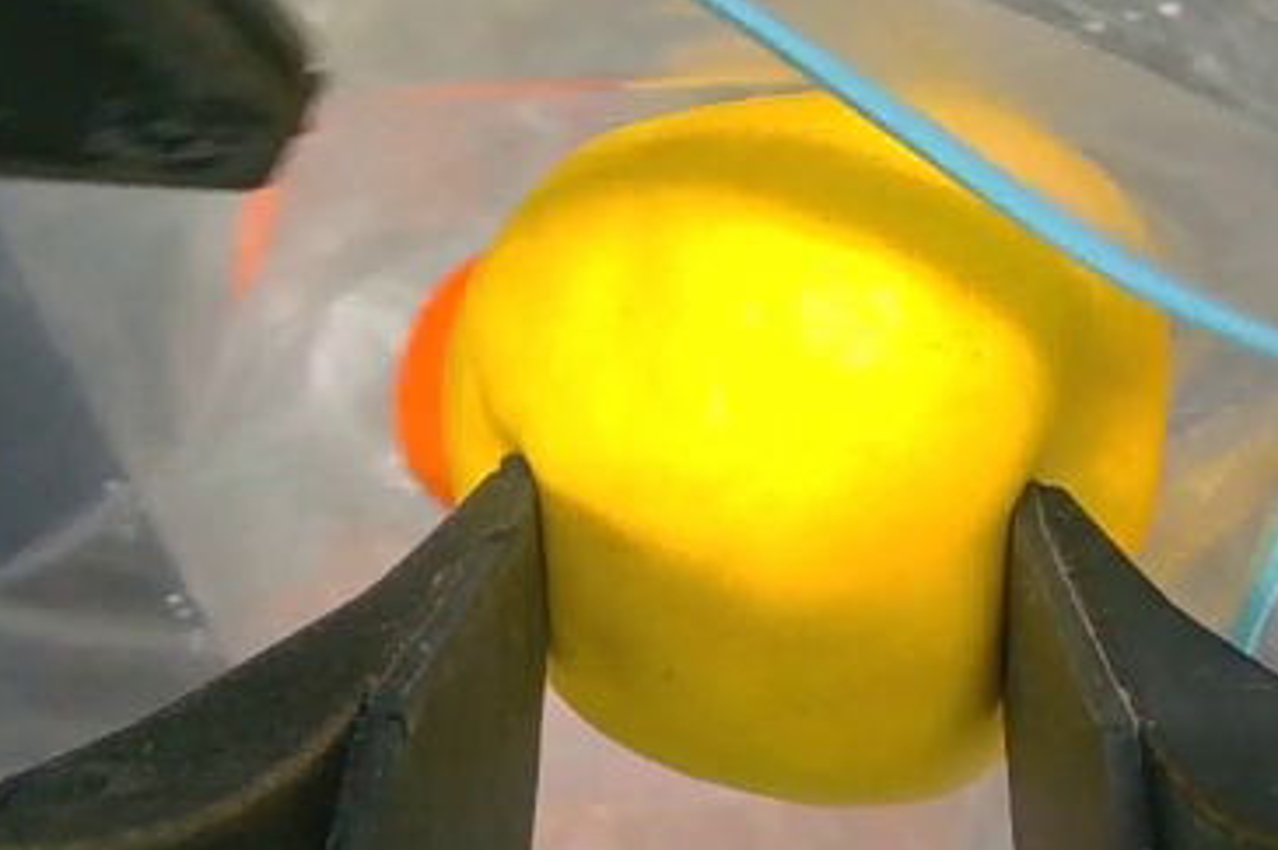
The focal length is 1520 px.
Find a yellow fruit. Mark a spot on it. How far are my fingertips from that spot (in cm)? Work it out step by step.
Where the fingertips would meet: pixel (798, 513), depth ≈ 14.9 cm
Yellow fruit: pixel (782, 355), depth ≈ 13.1 cm
Forward = object depth - fingertip depth = 13.1 - 14.9 = -1.8 cm
Right of the fingertips ≈ -0.1 cm
Down from the fingertips ≈ -1.6 cm
Straight-line distance = sqrt(forward^2 + right^2 + down^2) = sqrt((-1.8)^2 + (-0.1)^2 + (-1.6)^2) = 2.4 cm
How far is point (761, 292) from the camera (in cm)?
13.3
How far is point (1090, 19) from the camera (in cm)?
42.1
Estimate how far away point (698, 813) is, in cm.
40.7
